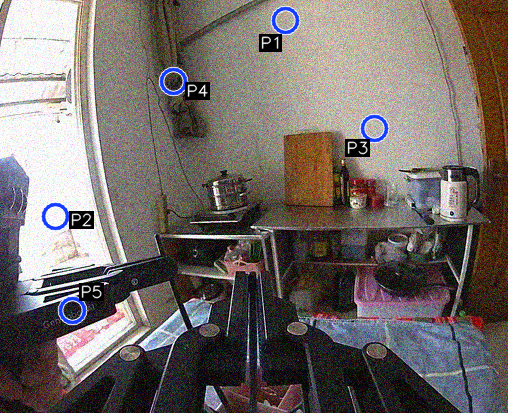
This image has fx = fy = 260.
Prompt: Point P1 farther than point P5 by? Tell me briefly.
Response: Point P1 is more remote from the camera than point P5 by 1.25 m.

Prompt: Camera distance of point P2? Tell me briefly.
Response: The estimated depth of point P2 from the camera is 2.98 m.

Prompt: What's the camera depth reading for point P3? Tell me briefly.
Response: From where the picture was taken, point P3 is about 1.33 m away.

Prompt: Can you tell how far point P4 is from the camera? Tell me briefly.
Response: Relative to the camera, point P4 sits at a depth of 1.58 m.

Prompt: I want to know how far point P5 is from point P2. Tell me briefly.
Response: Measured in 3D, the distance from point P5 to point P2 is 4.09 m.

